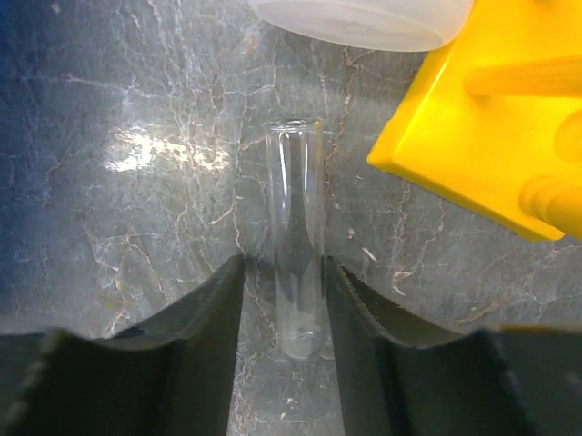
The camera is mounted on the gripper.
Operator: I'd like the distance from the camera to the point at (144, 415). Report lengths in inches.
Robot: Somewhere near 2.1 in.
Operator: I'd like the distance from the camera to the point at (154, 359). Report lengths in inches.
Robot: Somewhere near 1.9 in.
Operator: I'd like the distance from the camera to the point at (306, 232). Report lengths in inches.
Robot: Somewhere near 5.7 in.
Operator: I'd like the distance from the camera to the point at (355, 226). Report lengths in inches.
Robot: Somewhere near 5.8 in.
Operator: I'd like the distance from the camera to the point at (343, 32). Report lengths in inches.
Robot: Somewhere near 3.7 in.
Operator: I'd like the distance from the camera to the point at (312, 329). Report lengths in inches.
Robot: Somewhere near 6.3 in.
